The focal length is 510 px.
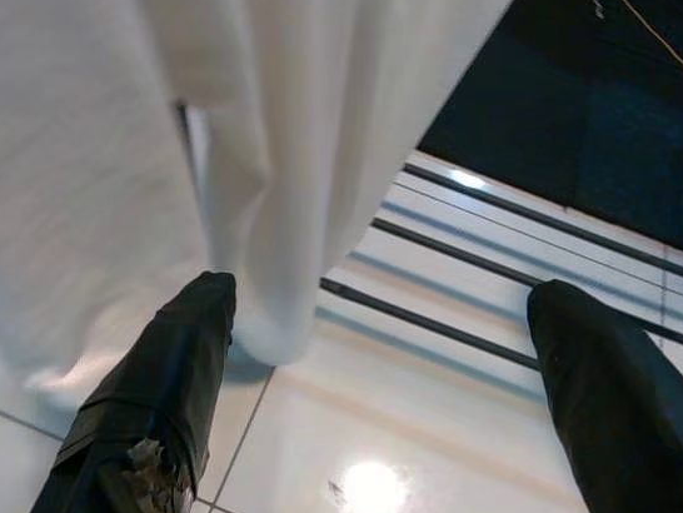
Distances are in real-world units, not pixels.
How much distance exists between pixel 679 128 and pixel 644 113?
0.068m

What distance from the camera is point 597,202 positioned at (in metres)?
0.857

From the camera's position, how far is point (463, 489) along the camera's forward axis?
651 millimetres

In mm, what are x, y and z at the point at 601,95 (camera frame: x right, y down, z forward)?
(494, -306, 960)

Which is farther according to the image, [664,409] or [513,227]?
[513,227]

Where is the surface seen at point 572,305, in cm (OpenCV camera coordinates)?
(4.0, 0.9, 9.0)

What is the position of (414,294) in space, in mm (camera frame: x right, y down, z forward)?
(108, 57, 756)

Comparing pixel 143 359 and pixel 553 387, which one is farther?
pixel 553 387

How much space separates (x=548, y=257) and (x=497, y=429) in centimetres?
28.6

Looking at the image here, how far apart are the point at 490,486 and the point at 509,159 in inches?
20.30

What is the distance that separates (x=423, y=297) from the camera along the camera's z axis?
0.756 meters

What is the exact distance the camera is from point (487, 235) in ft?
2.656

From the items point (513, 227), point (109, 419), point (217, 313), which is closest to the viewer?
point (109, 419)

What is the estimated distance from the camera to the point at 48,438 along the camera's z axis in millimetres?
621

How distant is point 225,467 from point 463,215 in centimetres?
50.7

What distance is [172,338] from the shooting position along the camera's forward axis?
3.02 inches

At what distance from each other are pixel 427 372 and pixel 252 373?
240 millimetres

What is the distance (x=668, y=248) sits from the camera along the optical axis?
2.763ft

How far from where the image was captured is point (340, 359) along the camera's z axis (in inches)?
27.71

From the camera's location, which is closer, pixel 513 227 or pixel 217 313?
pixel 217 313

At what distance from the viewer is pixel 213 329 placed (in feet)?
0.284

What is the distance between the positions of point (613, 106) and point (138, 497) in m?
1.084

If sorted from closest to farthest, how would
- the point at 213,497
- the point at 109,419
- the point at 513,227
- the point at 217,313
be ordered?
the point at 109,419 < the point at 217,313 < the point at 213,497 < the point at 513,227
